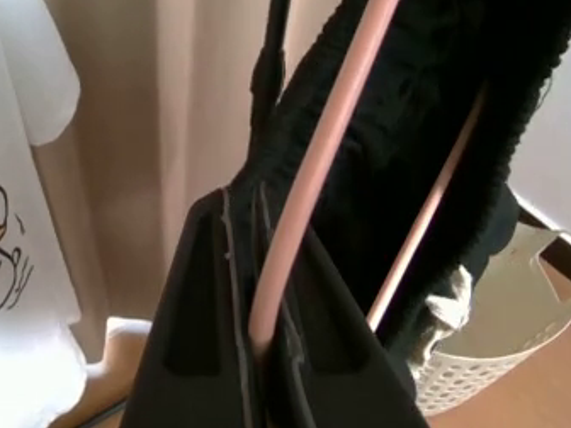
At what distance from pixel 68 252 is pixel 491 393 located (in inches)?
39.04

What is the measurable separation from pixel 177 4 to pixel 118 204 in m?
0.380

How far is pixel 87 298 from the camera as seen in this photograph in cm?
104.0

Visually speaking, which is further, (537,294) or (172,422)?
(537,294)

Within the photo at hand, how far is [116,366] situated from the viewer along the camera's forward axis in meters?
1.205

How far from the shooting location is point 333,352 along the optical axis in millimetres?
88

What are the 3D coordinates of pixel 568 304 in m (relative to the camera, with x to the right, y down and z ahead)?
(0.509, 0.167, 1.085)

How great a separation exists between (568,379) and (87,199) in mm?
1170

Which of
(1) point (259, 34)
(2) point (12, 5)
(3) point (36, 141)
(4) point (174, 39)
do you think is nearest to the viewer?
(2) point (12, 5)

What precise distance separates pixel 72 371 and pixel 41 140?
1.183 feet

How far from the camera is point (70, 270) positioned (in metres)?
0.914

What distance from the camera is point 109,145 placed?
2.676 ft

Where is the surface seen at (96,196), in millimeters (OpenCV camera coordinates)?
(-321, -32, 904)

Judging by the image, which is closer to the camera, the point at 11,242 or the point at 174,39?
the point at 11,242

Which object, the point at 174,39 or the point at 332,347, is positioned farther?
the point at 174,39

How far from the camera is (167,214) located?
3.166ft

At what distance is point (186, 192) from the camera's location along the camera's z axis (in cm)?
107.2

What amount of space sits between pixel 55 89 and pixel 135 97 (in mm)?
179

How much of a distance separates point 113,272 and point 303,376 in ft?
3.502

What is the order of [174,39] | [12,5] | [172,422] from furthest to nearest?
[174,39], [12,5], [172,422]

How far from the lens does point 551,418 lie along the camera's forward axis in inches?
51.12

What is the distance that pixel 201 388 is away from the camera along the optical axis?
7.6 centimetres

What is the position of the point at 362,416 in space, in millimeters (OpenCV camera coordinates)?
(10, 27, 76)
